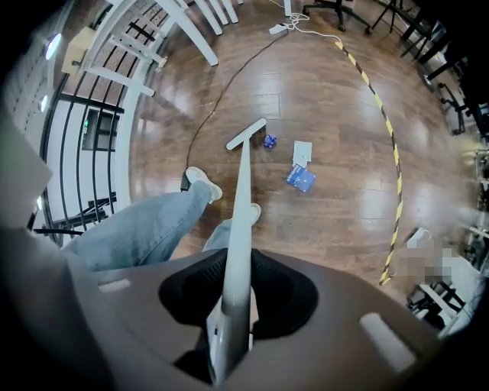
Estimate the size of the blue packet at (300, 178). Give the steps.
Actual size ≈ 10.3 cm
Edge pixels: (295, 187), (306, 169)
Size in pixels = √((306 - 295)² + (187 - 169)²) = 21 px
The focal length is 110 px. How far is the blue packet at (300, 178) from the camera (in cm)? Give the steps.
Depth = focal length · actual size / size in pixels = 110 · 10.3 / 21 = 54.0 cm
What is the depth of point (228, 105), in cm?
59.6
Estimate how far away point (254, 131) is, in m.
0.541
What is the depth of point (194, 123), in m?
0.674
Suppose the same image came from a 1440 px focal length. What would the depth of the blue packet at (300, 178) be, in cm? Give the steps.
Depth = focal length · actual size / size in pixels = 1440 · 10.3 / 21 = 706.3 cm
